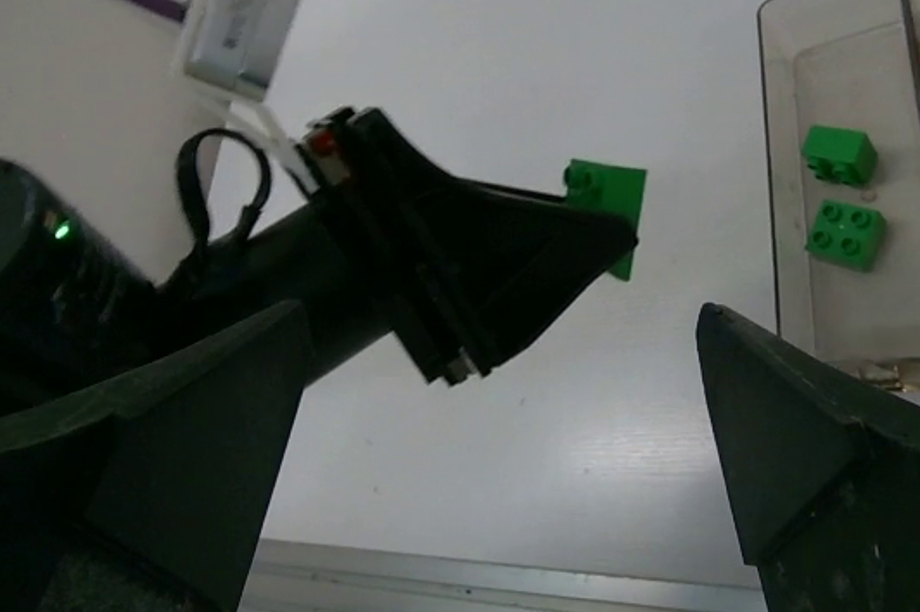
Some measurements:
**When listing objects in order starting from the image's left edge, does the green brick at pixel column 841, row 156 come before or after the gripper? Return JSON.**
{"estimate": "after"}

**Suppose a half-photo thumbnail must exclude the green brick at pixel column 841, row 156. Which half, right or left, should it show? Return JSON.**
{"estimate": "left"}

